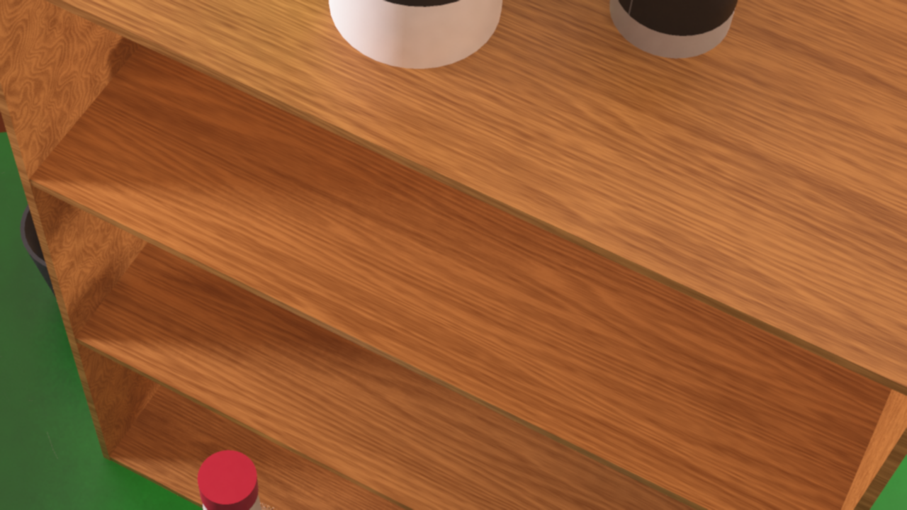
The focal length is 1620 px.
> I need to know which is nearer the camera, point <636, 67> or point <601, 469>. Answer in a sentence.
Between point <601, 469> and point <636, 67>, the nearer to the camera turns out to be point <636, 67>.
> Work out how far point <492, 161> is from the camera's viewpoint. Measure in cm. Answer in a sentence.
Point <492, 161> is at a depth of 67.1cm.
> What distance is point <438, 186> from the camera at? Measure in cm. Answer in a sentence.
From the look of it, point <438, 186> is 87.1cm from the camera.
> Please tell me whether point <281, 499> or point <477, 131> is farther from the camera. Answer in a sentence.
Between point <477, 131> and point <281, 499>, the one that lies farther from the camera is point <281, 499>.
